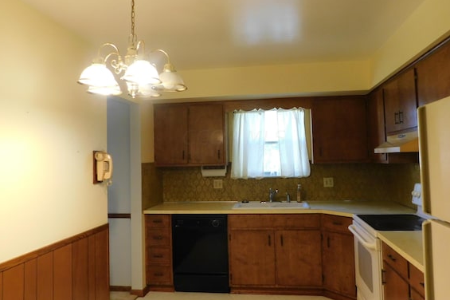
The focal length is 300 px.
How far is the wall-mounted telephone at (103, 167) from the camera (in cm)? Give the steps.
Edges: (102, 150), (102, 182)
Physical size across the line of sight ~ 26.9 cm
Size in the image = 182 - 150 = 32 px
Depth = focal length * physical size / size in the image = 300 * 26.9 / 32 = 252.2 cm
